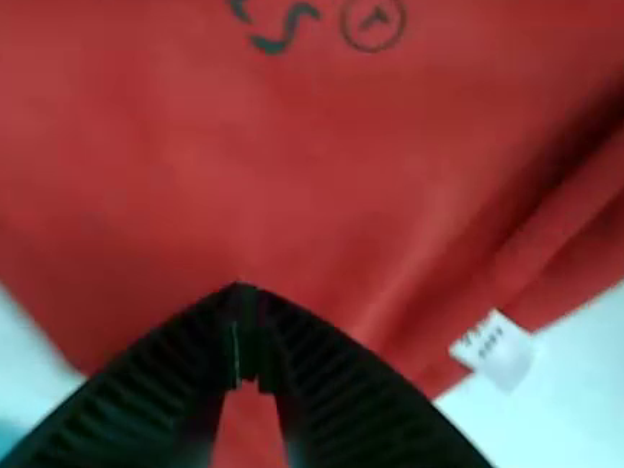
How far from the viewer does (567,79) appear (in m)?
0.129

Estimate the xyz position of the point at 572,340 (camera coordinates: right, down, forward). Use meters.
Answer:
(0.061, 0.025, 0.155)

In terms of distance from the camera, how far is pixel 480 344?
15.5 centimetres

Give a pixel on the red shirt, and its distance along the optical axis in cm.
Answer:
(303, 126), 13.1 cm

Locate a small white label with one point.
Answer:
(493, 349)

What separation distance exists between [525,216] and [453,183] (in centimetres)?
1.9

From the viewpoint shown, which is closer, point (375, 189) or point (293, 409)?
point (293, 409)

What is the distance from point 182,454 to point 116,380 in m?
0.017

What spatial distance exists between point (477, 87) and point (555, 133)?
0.019 metres

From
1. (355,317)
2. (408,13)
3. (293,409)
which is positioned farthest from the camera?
(355,317)

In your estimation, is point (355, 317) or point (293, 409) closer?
point (293, 409)

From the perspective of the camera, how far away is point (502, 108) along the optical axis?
0.131 m

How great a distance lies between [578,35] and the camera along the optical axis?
12.6 centimetres

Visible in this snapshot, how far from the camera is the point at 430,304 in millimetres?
150

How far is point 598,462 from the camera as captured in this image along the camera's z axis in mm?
172

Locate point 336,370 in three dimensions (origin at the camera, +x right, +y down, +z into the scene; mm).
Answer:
(4, 22, 105)

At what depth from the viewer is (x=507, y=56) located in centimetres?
12.7

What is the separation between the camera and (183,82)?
12.6 cm
